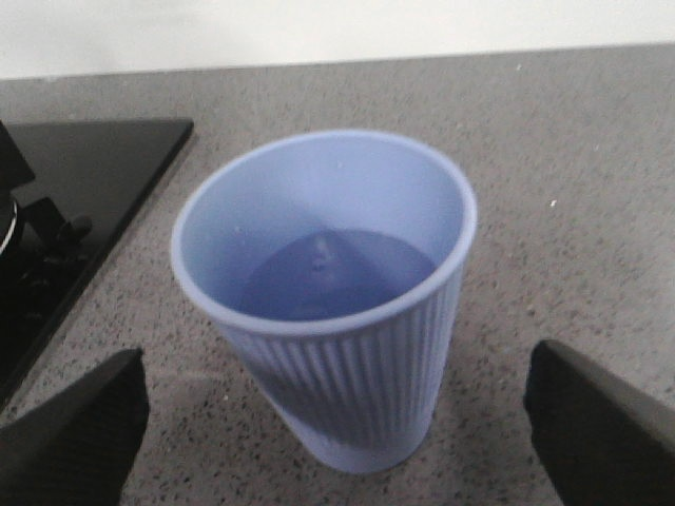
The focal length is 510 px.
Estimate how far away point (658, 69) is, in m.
0.40
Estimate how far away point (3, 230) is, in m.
0.32
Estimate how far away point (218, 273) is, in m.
0.16
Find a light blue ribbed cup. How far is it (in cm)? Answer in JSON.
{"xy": [352, 380], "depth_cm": 13.4}
